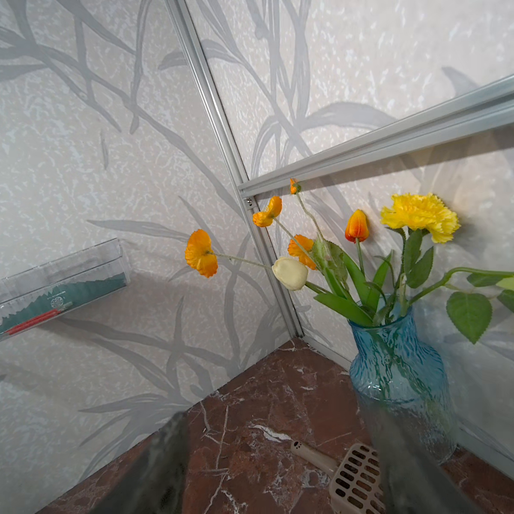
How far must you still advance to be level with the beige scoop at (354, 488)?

Roughly 14.4 cm.

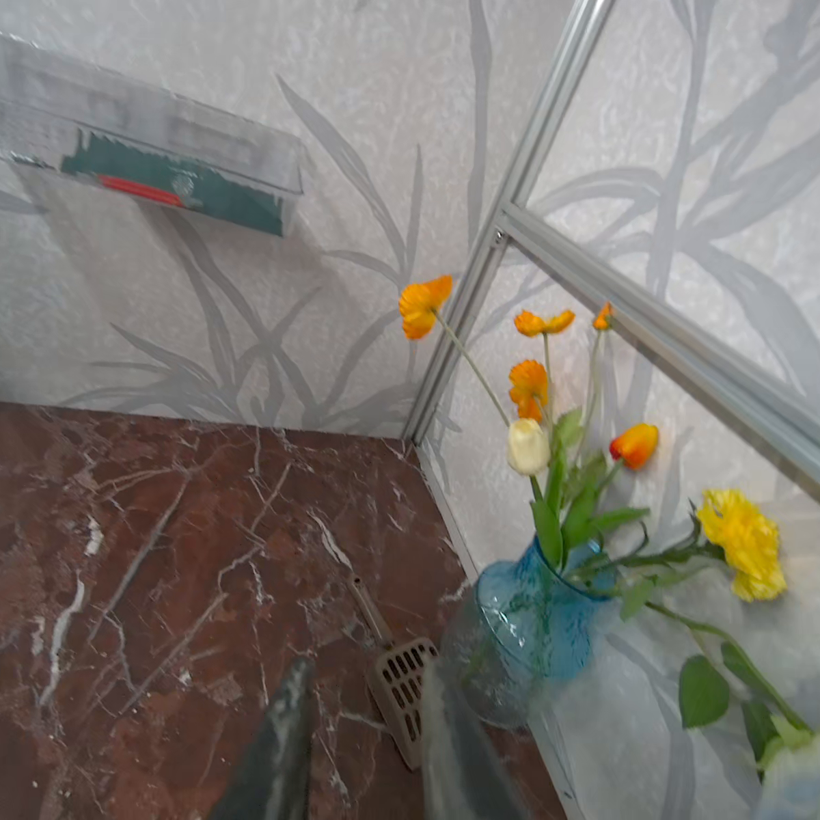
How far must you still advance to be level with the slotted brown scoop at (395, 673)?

Roughly 25.9 cm.

